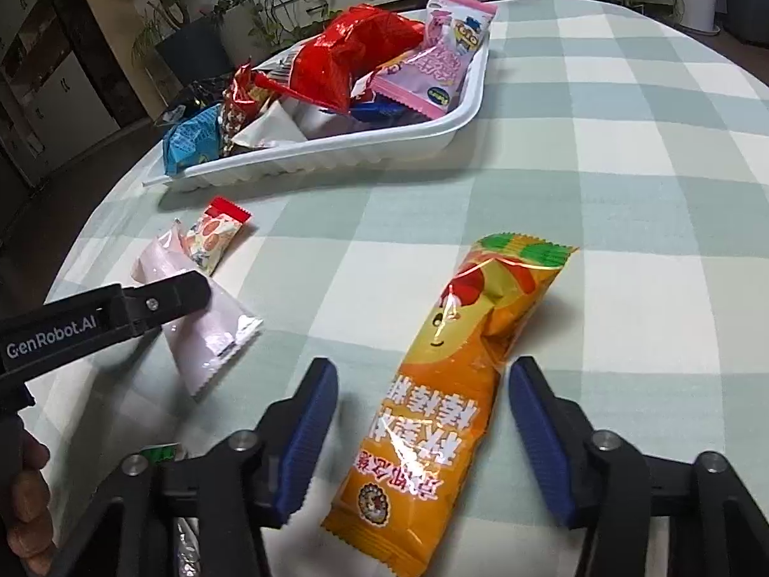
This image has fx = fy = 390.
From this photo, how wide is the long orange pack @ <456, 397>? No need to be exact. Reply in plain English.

About 3 centimeters.

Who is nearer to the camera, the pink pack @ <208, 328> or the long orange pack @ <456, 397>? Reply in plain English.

The long orange pack is closer to the camera.

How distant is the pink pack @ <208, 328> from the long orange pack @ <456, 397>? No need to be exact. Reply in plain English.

About 12 centimeters apart.

